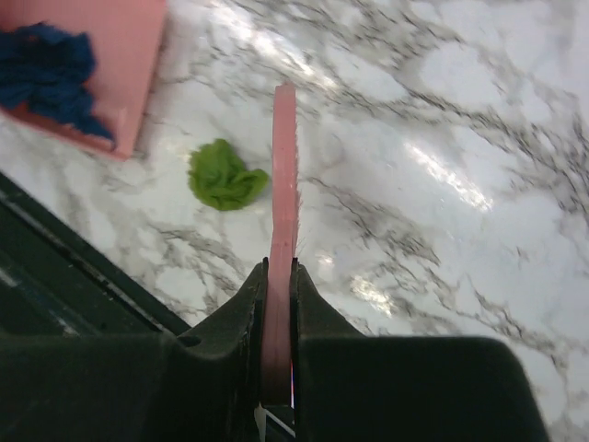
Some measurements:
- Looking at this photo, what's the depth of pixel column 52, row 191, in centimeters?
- I'd estimate 37.0 cm.
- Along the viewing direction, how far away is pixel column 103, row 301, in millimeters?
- 387 mm from the camera.
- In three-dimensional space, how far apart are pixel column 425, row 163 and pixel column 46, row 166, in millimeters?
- That's roughly 370 mm.
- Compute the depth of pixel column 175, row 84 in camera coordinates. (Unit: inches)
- About 12.9 in from the camera.
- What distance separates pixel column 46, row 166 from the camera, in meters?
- 0.366 m or so.
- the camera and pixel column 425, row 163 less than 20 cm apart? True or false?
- False.
